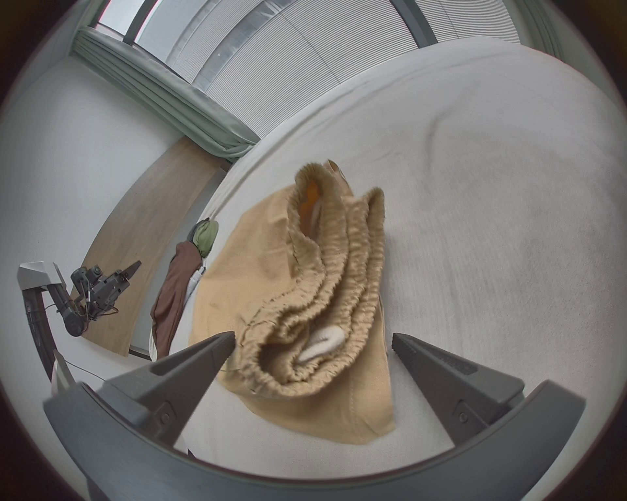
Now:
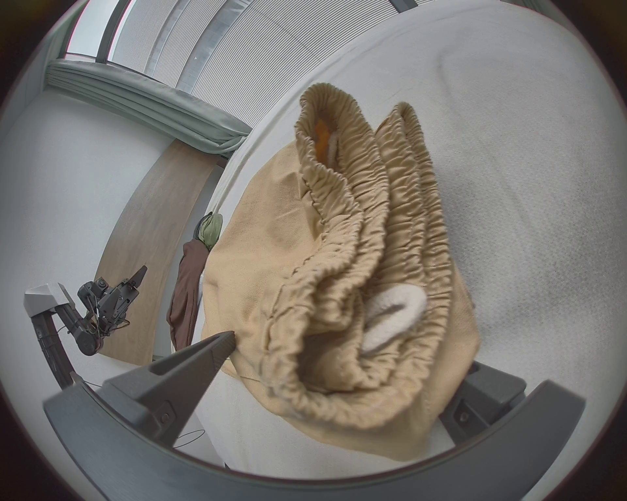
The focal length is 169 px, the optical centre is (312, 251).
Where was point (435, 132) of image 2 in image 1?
[404, 206]
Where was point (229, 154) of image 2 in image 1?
[233, 160]
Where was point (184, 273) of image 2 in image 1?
[175, 272]
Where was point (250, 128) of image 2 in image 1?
[258, 138]
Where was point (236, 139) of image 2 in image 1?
[243, 146]
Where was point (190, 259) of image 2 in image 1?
[182, 260]
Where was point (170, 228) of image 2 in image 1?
[165, 223]
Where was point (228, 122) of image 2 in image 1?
[237, 129]
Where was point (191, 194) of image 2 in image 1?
[191, 193]
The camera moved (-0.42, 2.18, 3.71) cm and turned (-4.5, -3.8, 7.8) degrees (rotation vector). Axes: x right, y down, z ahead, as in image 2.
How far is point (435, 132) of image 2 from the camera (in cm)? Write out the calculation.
In image 1: (404, 206)
Lens distortion: too large to triangulate
Depth ≈ 8.4 cm
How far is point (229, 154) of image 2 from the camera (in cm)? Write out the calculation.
In image 1: (233, 160)
Lens distortion: too large to triangulate
Depth ≈ 110.3 cm
